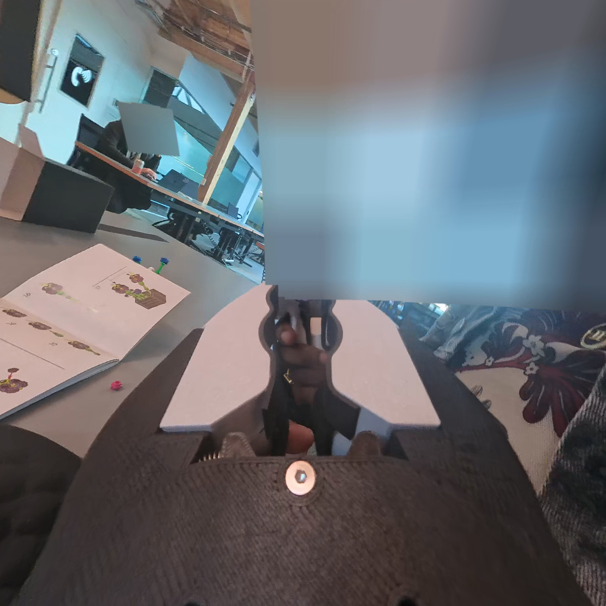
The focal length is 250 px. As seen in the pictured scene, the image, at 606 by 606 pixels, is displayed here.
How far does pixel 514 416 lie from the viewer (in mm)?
166

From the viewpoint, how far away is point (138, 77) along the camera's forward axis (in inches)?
176.41

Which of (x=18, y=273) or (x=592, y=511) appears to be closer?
(x=592, y=511)

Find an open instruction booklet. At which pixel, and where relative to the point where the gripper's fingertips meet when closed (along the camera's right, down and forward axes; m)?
[81, 314], offset (-0.208, 0.021, 0.096)

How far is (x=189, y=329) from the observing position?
35.1cm

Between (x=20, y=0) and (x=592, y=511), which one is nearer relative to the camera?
(x=592, y=511)

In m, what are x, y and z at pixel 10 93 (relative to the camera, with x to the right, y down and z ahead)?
(-0.435, -0.312, 0.378)

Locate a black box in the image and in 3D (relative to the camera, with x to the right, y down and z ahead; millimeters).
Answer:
(65, 199), at (-398, -173, 426)

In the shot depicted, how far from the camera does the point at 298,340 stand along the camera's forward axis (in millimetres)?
221

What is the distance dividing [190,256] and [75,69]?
214.90 inches

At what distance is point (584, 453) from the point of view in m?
0.12

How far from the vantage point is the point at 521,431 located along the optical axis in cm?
15.9

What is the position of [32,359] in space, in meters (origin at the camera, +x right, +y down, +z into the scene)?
(-0.194, 0.040, 0.183)

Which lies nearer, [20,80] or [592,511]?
[592,511]

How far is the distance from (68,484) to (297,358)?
0.489 ft

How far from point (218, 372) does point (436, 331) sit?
27.7 cm

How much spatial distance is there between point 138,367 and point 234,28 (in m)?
5.67

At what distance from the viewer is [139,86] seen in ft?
14.97

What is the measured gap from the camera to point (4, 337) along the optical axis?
188 mm
